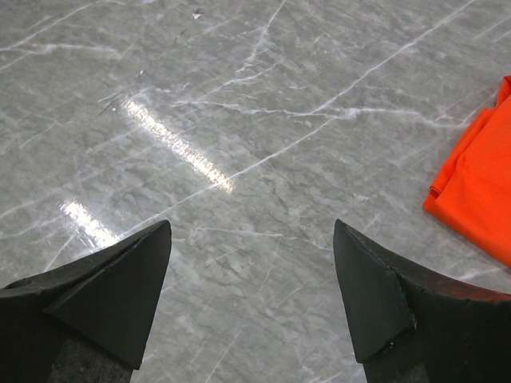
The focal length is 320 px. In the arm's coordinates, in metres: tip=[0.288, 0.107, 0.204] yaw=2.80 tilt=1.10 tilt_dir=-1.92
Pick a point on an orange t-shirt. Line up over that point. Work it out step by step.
Orange t-shirt: at (469, 197)
Going straight down, the gripper lands at: (256, 247)
Offset right in the picture ≈ 0.226 m
Offset up in the picture ≈ 0.052 m
Picture right, in the arm's axes = (cos(yaw), sin(yaw)) = (cos(2.80), sin(2.80)) = (-0.942, 0.335)
Picture up, in the arm's axes = (-sin(yaw), cos(yaw)) = (-0.335, -0.942)
Move = offset right · picture right + offset up · picture up = 0.226 · (-0.942, 0.335) + 0.052 · (-0.335, -0.942) = (-0.230, 0.027) m
Goal = tip + move = (0.288, 0.107) + (-0.230, 0.027) = (0.058, 0.134) m
Length of the move = √((-0.230)² + 0.027²) = 0.232 m
Lined up already (within 0.02 m)? 0.232 ≥ 0.02, so no
